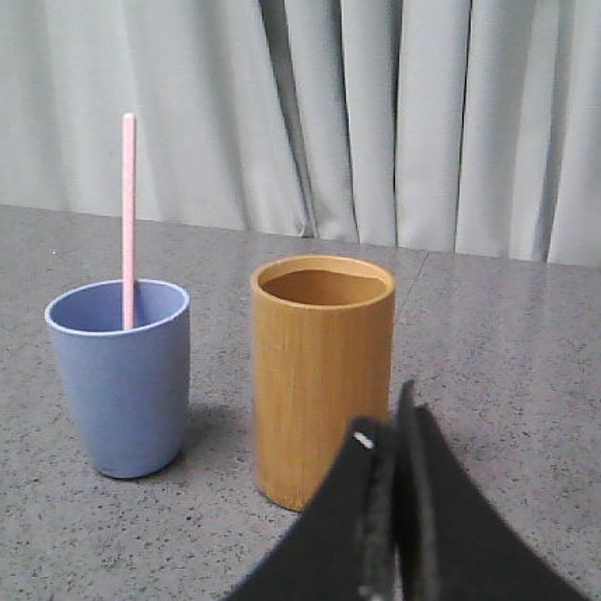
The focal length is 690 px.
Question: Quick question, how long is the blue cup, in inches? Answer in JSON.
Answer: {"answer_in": 4.8}

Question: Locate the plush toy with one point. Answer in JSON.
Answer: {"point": null}

